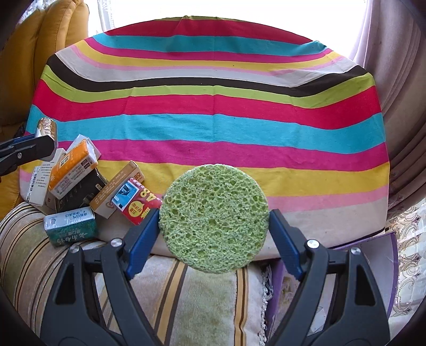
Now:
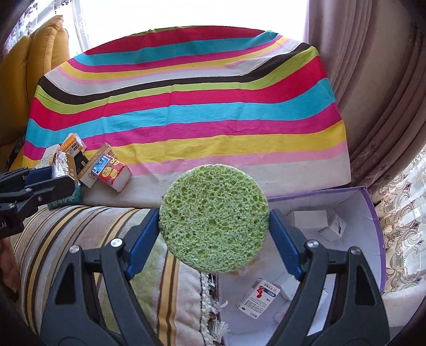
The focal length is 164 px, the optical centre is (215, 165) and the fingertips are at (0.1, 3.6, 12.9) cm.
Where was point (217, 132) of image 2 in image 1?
[277, 163]
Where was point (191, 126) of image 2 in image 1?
[245, 149]
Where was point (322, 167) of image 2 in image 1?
[366, 211]
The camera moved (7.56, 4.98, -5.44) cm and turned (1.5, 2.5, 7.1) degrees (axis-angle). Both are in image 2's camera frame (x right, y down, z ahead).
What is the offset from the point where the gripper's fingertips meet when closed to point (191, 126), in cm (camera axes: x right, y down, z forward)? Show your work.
Same point in image 1: (245, 149)
Lens distortion: small
Corrected for the turn = (245, 149) rotated by (-1.5, -2.5, -7.1) degrees = (236, 150)
Shift in x = 236 - 191 = 45 px
Pixels from centre = 236 - 215 = 21 px
Depth = (focal length · move right - pixels from centre · move ahead) / shift = (164 · 7.56 - 21 · (-5.44)) / 45 = (1239.84 - (-114.24)) / 45 = 1354.08 / 45 = 30.1 cm
Right of the camera ≈ -4.6 cm
Down from the camera ≈ -7.3 cm
Offset = (right, down, depth) - fingertips = (-4.6, -7.3, 30.1) - (0.1, 3.6, 12.9) = (-4.7, -10.9, 17.2) cm
Between the fingers? no
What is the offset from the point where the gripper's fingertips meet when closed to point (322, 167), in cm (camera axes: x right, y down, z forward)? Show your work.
Same point in image 1: (366, 211)
Lens distortion: too large to triangulate
Depth by eye ≈ 25.0 cm
Right of the camera ≈ 19.1 cm
Down from the camera ≈ 0.3 cm
Offset = (right, down, depth) - fingertips = (19.1, 0.3, 25.0) - (0.1, 3.6, 12.9) = (19.0, -3.3, 12.1) cm
Between the fingers? no
